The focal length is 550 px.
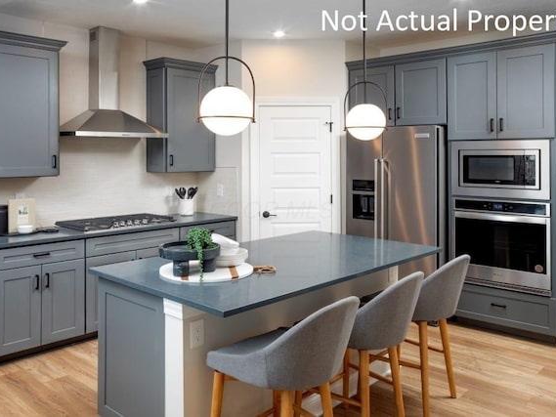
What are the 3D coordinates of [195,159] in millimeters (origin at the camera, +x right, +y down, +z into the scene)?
(-815, -485, 5423)

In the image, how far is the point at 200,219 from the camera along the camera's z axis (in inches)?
205

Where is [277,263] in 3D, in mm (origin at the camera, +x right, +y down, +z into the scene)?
(-6, 309, 3090)

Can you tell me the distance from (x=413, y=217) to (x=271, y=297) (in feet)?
9.22

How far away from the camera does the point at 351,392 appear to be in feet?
11.4

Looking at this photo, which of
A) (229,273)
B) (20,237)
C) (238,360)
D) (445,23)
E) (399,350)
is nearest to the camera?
(238,360)

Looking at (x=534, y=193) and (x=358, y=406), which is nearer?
(x=358, y=406)

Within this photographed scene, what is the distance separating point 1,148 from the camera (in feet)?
13.2

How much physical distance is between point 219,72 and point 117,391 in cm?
358

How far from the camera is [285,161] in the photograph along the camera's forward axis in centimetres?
535

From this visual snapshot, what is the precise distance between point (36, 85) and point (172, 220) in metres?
1.62

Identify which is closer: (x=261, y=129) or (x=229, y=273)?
(x=229, y=273)

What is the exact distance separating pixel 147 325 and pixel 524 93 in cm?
342

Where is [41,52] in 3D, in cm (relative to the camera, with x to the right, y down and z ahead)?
(-181, -119, 416)

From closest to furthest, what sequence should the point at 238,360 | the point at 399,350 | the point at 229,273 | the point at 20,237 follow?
the point at 238,360
the point at 229,273
the point at 399,350
the point at 20,237

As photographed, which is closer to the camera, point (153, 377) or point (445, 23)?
point (153, 377)

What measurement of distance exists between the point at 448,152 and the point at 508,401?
219cm

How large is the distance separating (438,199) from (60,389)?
3298mm

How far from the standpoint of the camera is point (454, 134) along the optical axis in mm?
4704

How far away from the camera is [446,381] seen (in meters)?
3.64

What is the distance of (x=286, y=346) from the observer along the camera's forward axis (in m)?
2.10

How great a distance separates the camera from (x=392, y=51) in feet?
18.6

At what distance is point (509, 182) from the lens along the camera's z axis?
4.41 meters
